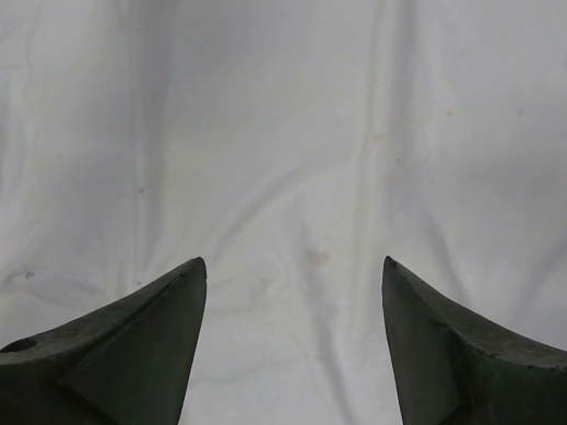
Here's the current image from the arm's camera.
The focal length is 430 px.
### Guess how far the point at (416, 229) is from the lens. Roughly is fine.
Maybe 27 cm.

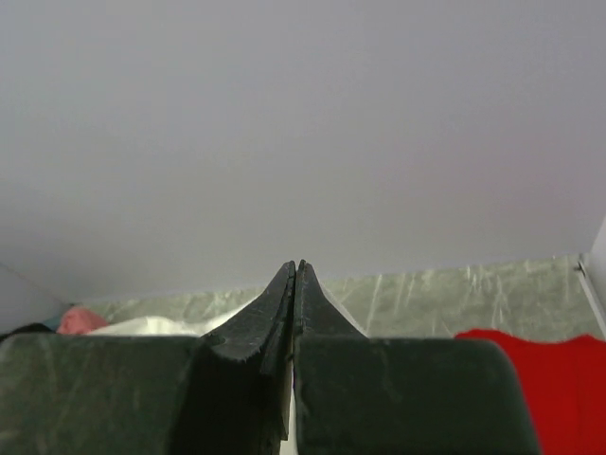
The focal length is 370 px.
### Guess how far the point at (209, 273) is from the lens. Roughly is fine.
Maybe 79 cm.

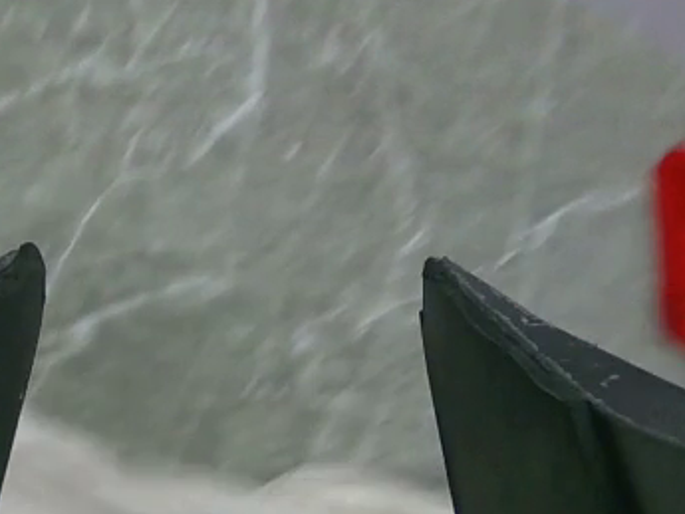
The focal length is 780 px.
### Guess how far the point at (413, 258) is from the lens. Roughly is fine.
Maybe 55 cm.

